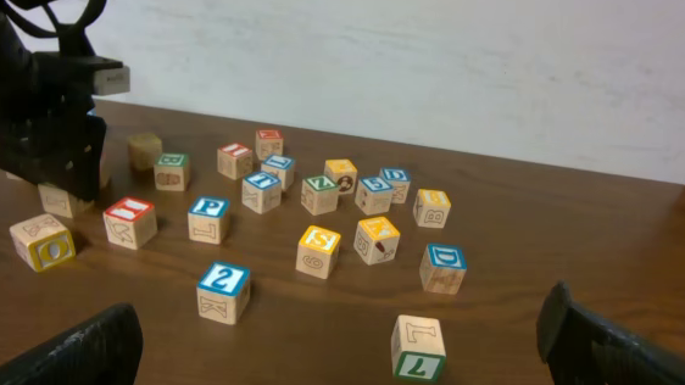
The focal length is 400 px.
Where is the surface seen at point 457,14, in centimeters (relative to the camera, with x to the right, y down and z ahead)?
(15.4, -24.0, 53.2)

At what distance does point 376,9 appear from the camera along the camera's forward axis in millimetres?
532

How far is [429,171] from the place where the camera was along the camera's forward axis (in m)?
0.559

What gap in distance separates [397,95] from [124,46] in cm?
40.4

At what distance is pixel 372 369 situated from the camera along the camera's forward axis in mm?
275

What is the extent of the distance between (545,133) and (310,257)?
0.465 meters

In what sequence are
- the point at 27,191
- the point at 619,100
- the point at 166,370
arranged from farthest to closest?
the point at 619,100 > the point at 27,191 > the point at 166,370

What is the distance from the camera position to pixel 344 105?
1.976 ft

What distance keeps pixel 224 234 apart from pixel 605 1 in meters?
0.560

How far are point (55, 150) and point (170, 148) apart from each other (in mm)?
214

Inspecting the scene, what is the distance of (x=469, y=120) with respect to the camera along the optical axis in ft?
1.996

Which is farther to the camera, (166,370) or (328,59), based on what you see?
(328,59)

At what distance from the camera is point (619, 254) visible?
0.451 metres

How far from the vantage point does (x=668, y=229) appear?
1.697ft

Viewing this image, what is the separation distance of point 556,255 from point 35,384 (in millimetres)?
464

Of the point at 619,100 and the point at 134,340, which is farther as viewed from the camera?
the point at 619,100

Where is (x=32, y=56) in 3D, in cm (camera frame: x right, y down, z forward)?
(-23.1, -10.1, 28.8)

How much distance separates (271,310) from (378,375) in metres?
0.094

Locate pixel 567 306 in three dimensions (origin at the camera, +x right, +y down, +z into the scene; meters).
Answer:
(0.049, 0.025, 0.087)

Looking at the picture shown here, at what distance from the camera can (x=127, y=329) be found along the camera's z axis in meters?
0.087

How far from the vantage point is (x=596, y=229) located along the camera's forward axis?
1.605 ft

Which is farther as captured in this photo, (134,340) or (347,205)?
(347,205)

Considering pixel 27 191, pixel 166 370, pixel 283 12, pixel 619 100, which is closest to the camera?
pixel 166 370
